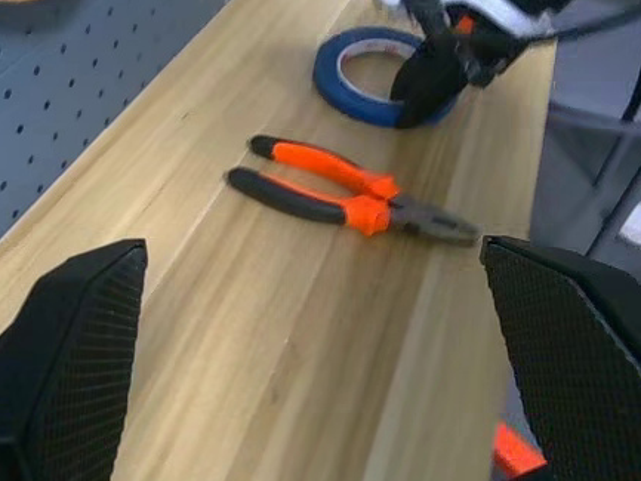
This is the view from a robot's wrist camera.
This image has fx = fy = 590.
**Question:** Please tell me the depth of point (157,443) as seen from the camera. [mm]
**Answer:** Roughly 257 mm from the viewpoint.

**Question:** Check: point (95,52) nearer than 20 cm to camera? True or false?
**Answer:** false

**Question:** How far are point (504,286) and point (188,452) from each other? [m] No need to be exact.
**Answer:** Best guess: 0.20 m.

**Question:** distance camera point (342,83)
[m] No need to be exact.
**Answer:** 0.43 m from the camera.

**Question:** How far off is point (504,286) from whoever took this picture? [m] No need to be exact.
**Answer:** I'd say 0.10 m.

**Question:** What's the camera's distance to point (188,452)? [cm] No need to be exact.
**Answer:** Close to 26 cm.

